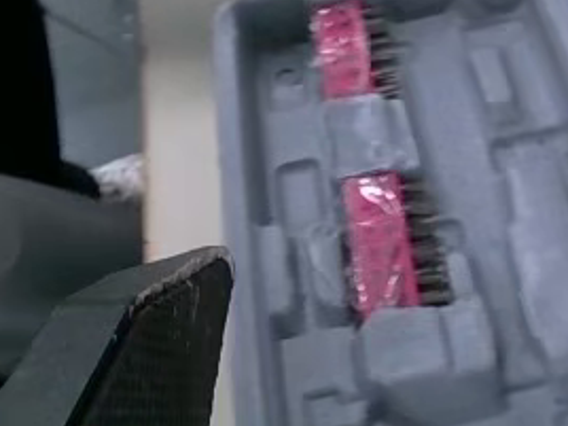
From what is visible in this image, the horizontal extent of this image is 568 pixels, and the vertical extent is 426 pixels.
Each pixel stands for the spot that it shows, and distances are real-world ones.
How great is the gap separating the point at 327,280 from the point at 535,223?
60mm

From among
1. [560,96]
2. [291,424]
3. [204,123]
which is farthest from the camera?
[204,123]

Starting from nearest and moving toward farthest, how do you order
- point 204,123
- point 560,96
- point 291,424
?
point 291,424, point 560,96, point 204,123

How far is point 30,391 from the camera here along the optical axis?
7.0cm

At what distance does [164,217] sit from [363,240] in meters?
0.07

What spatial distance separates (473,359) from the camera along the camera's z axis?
20.7cm

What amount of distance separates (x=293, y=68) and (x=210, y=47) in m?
0.04

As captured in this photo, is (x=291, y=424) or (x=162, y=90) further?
(x=162, y=90)

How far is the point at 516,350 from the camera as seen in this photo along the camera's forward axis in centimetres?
21.2

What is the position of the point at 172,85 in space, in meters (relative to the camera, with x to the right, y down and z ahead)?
(-0.039, -0.046, 0.311)

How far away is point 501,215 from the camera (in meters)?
0.23

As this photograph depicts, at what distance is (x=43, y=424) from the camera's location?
0.216ft

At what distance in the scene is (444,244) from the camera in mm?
234

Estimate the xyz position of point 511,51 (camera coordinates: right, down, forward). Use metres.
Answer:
(0.075, -0.054, 0.269)

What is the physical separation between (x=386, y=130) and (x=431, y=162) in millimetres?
17

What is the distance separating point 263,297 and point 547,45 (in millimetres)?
123

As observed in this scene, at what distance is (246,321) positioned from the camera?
23.2cm

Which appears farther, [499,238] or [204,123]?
[204,123]

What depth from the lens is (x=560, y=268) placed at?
0.708 feet

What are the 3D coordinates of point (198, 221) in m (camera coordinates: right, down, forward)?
(-0.026, 0.003, 0.273)

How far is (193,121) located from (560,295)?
14.6cm

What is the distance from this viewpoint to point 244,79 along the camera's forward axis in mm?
287

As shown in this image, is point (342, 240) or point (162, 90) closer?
point (342, 240)
